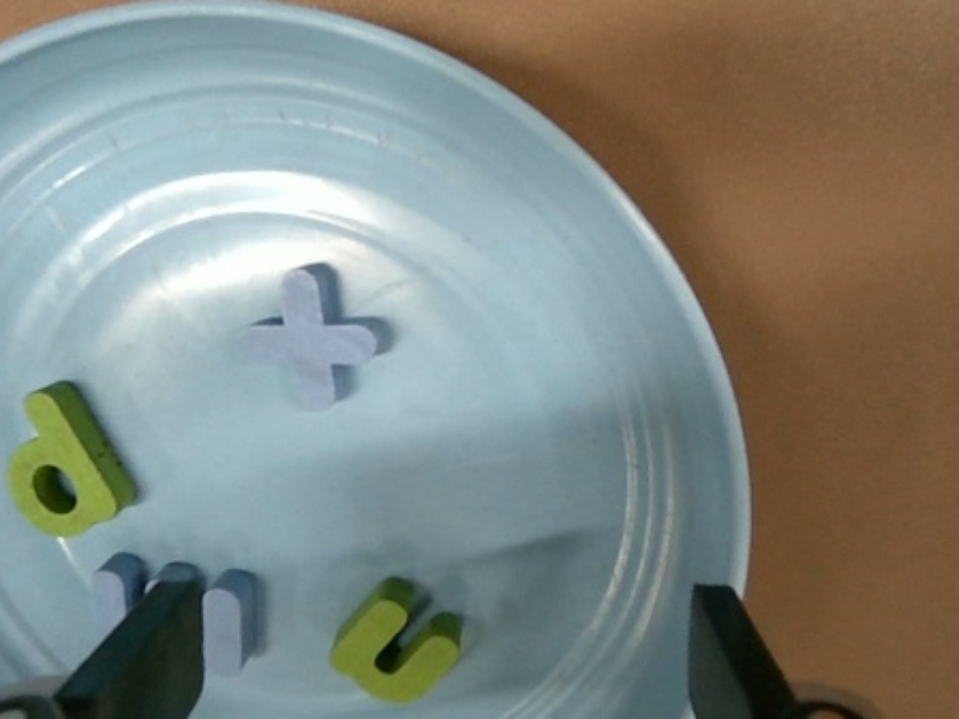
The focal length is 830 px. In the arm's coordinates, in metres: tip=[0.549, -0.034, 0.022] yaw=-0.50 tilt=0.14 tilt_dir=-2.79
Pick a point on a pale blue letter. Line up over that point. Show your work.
Pale blue letter: pixel (225, 623)
Going straight down, the gripper lands at: (460, 573)
Error right in the picture ~ -0.053 m
Error up in the picture ~ -0.011 m
Picture right, in the arm's axes = (cos(yaw), sin(yaw)) = (cos(-0.50), sin(-0.50)) = (0.878, -0.479)
Picture up, in the arm's axes = (-sin(yaw), cos(yaw)) = (0.479, 0.878)
Move = error right * picture right + error up * picture up = -0.053 * (0.878, -0.479) + (-0.011) * (0.479, 0.878) = (-0.052, 0.016) m
Goal = tip + move = (0.549, -0.034) + (-0.052, 0.016) = (0.497, -0.018) m
Distance to move = sqrt((-0.052)**2 + 0.016**2) = 0.054 m
Already lined up (within 0.02 m)? 0.054 >= 0.02, so no
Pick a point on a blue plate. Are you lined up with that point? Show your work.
Blue plate: pixel (662, 349)
Going straight down, the gripper lands at: (460, 573)
Error right in the picture ~ 0.043 m
Error up in the picture ~ 0.055 m
Picture right, in the arm's axes = (cos(yaw), sin(yaw)) = (cos(-0.50), sin(-0.50)) = (0.878, -0.479)
Picture up, in the arm's axes = (-sin(yaw), cos(yaw)) = (0.479, 0.878)
Move = error right * picture right + error up * picture up = 0.043 * (0.878, -0.479) + 0.055 * (0.479, 0.878) = (0.064, 0.028) m
Goal = tip + move = (0.549, -0.034) + (0.064, 0.028) = (0.613, -0.006) m
Distance to move = sqrt(0.064**2 + 0.028**2) = 0.070 m
Lined up (within 0.02 m)? 0.070 >= 0.02, so no
